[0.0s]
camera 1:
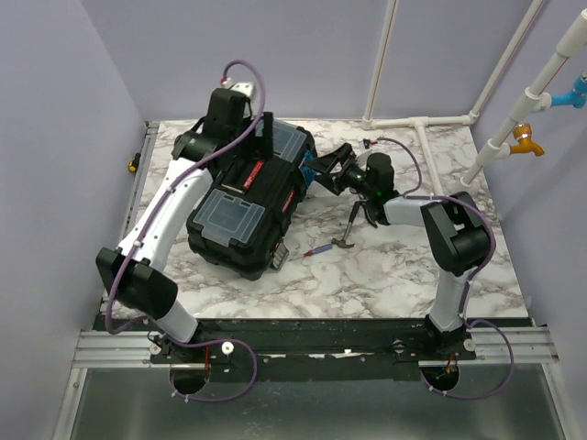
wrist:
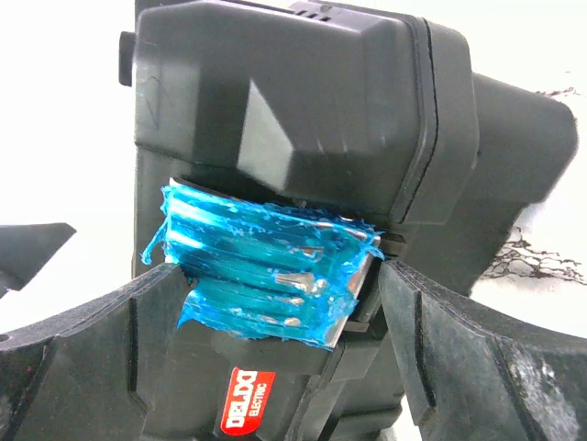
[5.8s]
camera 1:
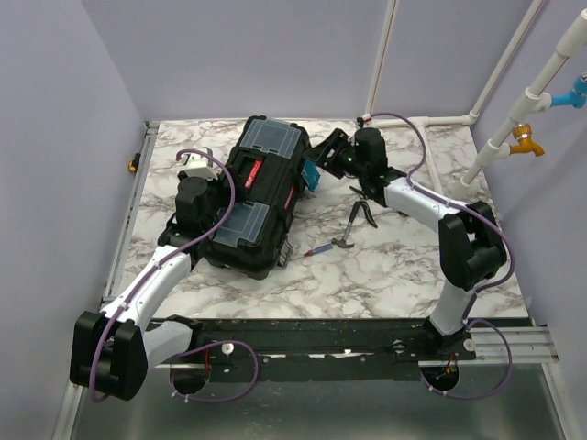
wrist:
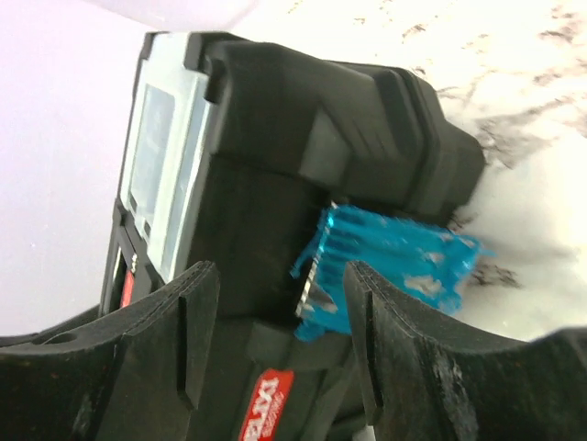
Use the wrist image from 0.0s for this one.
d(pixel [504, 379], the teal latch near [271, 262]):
9.7 centimeters
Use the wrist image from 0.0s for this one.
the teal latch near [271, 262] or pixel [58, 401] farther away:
The teal latch near [271, 262]
